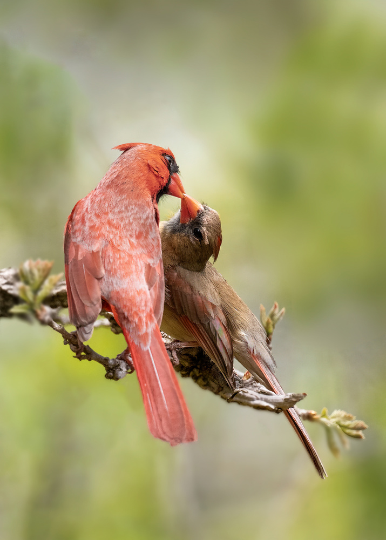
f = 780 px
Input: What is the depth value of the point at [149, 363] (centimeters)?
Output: approximately 42.6 centimeters
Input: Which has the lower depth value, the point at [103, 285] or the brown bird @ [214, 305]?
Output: the point at [103, 285]
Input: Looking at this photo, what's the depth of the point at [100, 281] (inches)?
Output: approximately 17.8 inches
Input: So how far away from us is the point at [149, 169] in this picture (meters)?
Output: approximately 0.489 meters
